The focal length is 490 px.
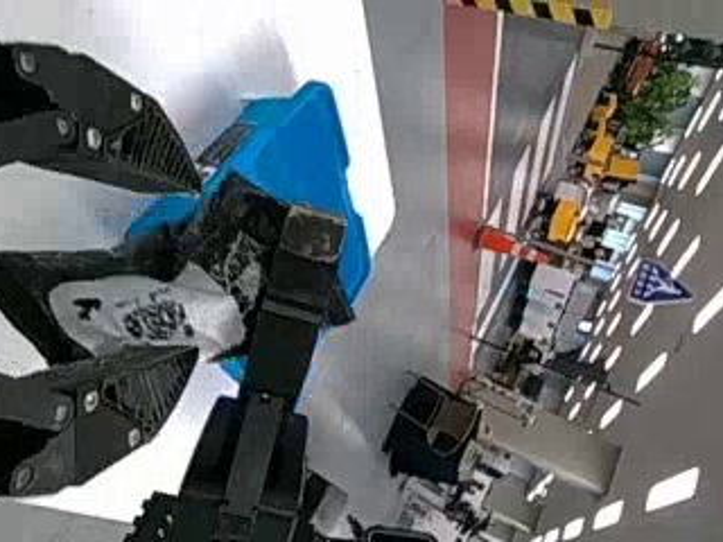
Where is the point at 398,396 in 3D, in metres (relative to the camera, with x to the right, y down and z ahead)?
(0.352, 1.186, 4.623)

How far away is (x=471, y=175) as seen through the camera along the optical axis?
417.9 cm

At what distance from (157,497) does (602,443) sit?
25.867ft

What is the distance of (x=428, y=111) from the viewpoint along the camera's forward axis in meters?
2.93

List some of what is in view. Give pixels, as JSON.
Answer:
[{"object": "packet", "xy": [143, 317]}]

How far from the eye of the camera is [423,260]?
12.791ft

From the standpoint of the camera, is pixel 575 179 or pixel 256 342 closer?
pixel 256 342

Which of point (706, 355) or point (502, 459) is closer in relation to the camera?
point (706, 355)

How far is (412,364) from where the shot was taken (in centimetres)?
466.1

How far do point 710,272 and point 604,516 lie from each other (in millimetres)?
3248

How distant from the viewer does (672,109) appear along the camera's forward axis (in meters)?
9.45

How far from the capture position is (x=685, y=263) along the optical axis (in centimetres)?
668.6

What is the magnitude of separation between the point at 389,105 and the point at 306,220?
240.7 cm

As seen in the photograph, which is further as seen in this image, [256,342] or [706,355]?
[706,355]

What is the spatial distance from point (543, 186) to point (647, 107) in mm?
3714

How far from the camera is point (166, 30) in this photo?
360 millimetres

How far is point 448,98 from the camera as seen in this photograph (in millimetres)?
3109

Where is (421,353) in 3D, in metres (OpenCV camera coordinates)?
(0.585, 0.808, 4.793)
